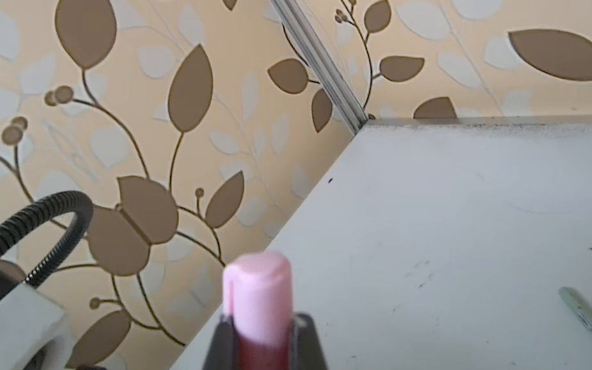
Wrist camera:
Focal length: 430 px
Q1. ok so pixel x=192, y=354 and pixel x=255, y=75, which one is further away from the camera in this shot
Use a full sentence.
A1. Checking pixel x=192, y=354 against pixel x=255, y=75, the farther from the camera turns out to be pixel x=255, y=75.

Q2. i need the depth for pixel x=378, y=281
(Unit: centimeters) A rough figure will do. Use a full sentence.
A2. The camera sees pixel x=378, y=281 at a depth of 59 cm.

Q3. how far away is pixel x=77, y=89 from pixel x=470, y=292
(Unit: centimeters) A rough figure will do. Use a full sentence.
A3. The estimated distance from pixel x=77, y=89 to pixel x=470, y=292 is 61 cm.

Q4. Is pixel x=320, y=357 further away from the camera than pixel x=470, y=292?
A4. No

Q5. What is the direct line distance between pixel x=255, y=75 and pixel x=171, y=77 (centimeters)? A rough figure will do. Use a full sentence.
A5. The Euclidean distance from pixel x=255, y=75 to pixel x=171, y=77 measures 17 cm.

